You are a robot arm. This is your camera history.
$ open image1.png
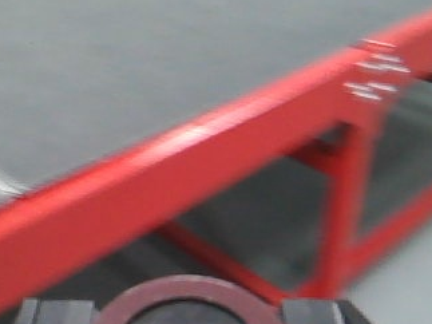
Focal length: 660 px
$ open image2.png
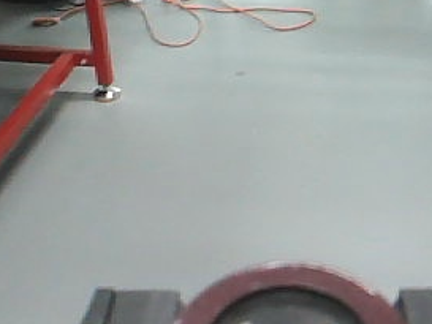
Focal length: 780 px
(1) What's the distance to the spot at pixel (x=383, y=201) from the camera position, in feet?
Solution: 6.0
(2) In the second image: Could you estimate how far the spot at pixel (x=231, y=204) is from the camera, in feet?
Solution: 6.1
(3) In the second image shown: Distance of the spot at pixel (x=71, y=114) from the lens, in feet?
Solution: 7.5
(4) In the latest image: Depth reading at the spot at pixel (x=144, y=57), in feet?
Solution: 8.3
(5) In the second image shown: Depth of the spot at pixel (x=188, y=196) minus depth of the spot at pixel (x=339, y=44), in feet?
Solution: -2.0
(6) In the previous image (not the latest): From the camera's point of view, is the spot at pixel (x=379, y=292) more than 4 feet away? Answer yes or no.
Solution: yes
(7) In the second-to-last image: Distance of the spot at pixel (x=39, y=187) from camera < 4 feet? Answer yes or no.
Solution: yes
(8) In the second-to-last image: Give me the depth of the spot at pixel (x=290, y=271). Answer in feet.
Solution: 5.9
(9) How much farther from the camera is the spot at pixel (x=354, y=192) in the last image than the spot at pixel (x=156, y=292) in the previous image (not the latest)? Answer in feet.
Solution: 5.8
